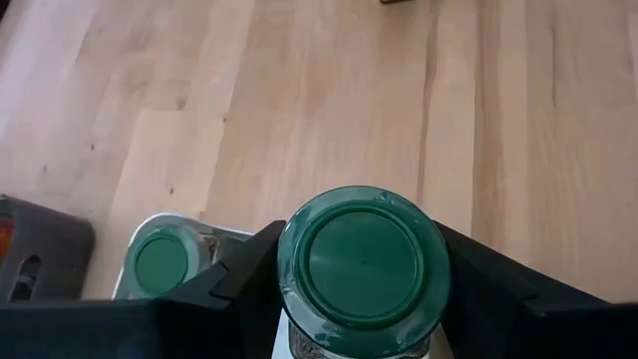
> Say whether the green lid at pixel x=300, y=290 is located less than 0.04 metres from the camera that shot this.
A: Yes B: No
B
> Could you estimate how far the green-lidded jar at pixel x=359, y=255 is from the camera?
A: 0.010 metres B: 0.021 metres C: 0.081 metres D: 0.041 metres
C
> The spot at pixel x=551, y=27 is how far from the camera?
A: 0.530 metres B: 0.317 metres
B
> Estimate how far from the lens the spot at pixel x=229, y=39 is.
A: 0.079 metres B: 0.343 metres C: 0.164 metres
B
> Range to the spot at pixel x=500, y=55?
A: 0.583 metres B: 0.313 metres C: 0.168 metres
B
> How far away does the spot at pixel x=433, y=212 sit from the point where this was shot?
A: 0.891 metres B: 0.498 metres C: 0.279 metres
C
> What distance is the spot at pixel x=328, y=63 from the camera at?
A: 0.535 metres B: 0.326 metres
B
